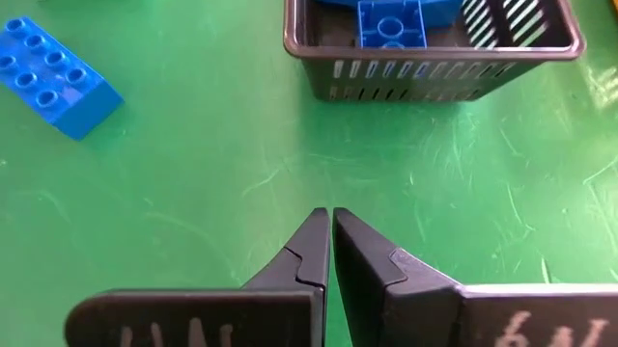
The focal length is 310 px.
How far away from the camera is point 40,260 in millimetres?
141

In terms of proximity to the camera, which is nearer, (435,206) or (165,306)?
(165,306)

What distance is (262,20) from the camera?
0.619ft

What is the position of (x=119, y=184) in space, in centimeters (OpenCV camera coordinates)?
(-9.2, 0.5, 15.4)

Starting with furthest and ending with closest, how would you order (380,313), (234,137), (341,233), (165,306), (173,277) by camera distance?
(234,137) > (173,277) > (341,233) > (380,313) > (165,306)

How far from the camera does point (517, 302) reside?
1.39 inches

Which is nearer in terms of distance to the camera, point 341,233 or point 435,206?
point 341,233

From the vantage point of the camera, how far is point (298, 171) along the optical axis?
0.512 feet

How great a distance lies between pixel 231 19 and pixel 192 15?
2.4 cm

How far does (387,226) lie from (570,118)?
11.8 cm

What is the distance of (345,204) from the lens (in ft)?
0.494

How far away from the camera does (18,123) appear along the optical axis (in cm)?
16.4

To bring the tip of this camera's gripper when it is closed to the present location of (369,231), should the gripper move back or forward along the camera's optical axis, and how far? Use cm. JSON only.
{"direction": "back", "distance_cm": 2.4}

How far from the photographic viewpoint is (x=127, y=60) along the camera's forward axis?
0.179 meters

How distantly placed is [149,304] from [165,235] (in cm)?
12.1

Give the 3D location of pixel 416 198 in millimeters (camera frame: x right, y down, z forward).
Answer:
(52, 12, 152)

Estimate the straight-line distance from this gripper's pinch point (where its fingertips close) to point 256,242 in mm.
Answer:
51

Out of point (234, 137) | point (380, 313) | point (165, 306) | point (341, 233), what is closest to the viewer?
point (165, 306)

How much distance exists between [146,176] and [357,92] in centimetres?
11.1

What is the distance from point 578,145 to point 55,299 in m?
0.260

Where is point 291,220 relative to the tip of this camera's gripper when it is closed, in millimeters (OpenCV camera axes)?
(-18, 3, 39)

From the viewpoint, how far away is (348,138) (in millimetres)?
162

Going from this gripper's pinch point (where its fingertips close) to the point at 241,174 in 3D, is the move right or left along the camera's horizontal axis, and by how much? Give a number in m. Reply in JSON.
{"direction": "left", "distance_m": 0.043}

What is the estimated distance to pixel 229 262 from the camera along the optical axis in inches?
5.56

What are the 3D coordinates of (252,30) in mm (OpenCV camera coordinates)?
(-33, -85, 186)

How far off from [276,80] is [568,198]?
0.520ft
